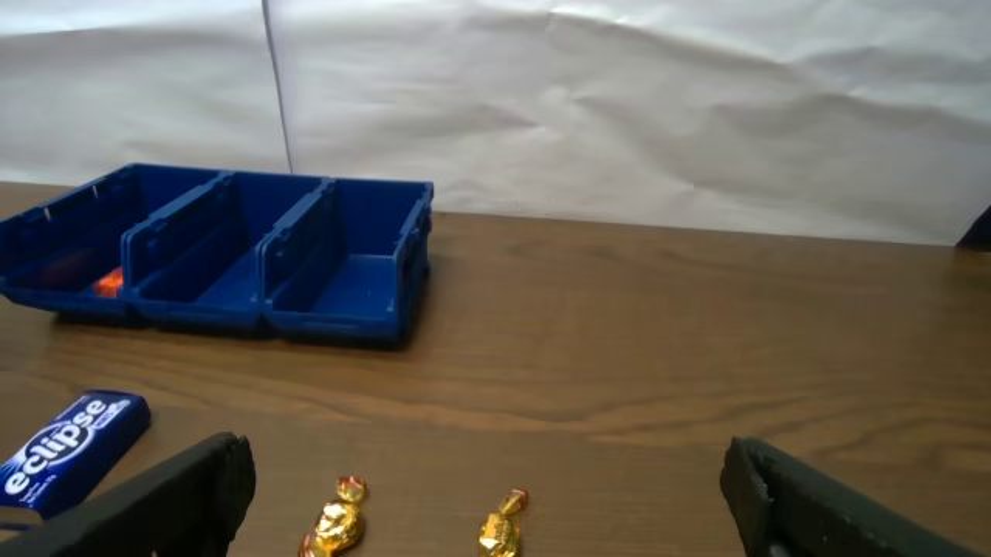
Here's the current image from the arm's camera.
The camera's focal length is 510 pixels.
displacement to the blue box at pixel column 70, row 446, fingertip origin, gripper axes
22.4 cm to the left / 12.7 cm down / 11.5 cm forward.
